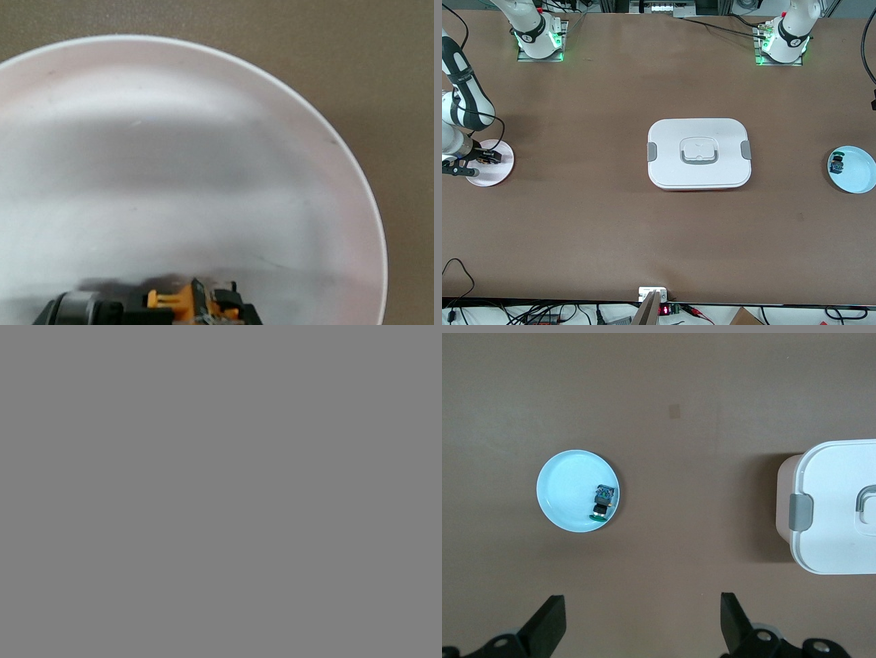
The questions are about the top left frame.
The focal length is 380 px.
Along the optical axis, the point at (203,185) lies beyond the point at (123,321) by 0.03 meters.
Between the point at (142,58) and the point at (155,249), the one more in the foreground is the point at (142,58).
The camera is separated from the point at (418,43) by 0.15 meters.
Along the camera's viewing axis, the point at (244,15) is 0.14 meters out.
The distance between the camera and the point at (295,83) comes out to 0.15 meters.
